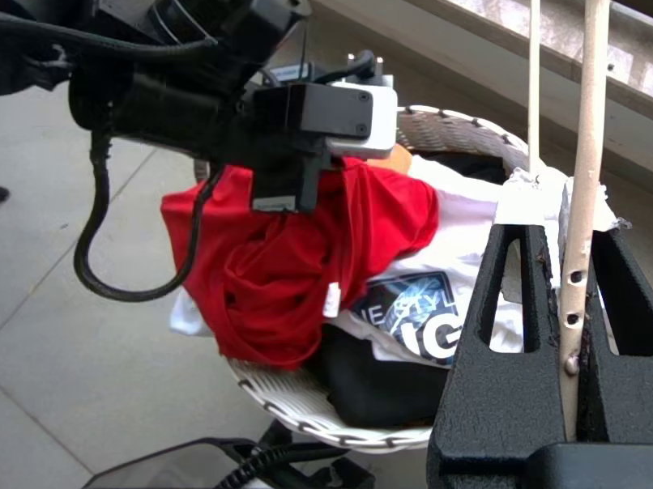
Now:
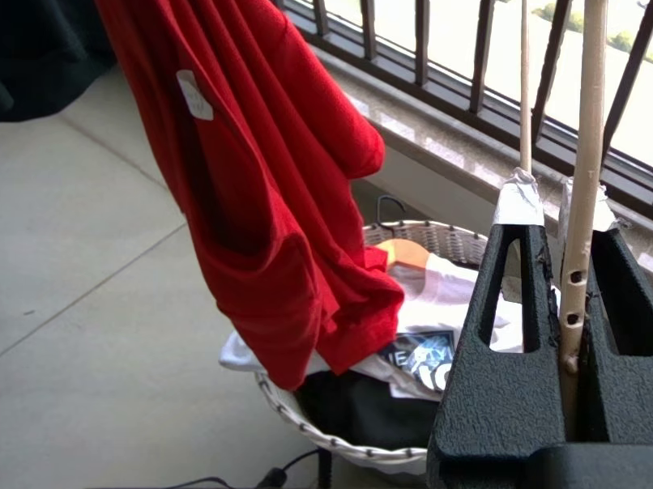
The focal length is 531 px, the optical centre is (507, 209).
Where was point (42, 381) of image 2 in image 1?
[92, 295]
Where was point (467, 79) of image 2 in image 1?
out of view
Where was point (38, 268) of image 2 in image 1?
[62, 177]
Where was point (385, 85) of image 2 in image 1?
out of view
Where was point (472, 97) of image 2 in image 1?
out of view
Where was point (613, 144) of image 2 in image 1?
out of view
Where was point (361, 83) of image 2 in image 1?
out of view
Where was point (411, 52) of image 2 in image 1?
out of view
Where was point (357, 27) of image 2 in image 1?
out of view
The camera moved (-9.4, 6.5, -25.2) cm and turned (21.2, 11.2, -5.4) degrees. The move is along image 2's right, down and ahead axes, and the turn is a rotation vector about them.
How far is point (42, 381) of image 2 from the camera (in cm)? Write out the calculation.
Match in image 1: (92, 295)
Lens distortion: small
Corrected for the turn = (92, 295) rotated by (-21.2, -11.2, 5.4) degrees = (-216, 505)
Parallax in x = -216 − 42 = -258 px
Pixels from centre = -216 − 507 = -723 px
Depth = (focal length × move right − pixels from centre × move ahead) / parallax = (531 × (-9.4) − (-723) × (-25.2)) / (-258) = (-4991.4 − 18219.6) / (-258) = -23211 / (-258) = 90.0 cm
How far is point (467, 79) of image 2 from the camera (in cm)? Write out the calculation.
Match in image 1: out of view, so can't triangulate
Depth by eye ≈ 100.9 cm
